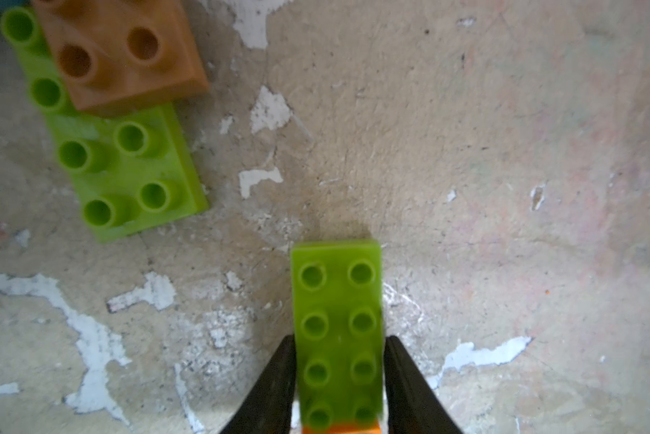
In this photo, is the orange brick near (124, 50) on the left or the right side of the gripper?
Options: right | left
left
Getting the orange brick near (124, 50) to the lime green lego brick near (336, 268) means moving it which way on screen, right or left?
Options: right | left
right
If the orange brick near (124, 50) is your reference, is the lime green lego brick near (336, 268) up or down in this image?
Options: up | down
down
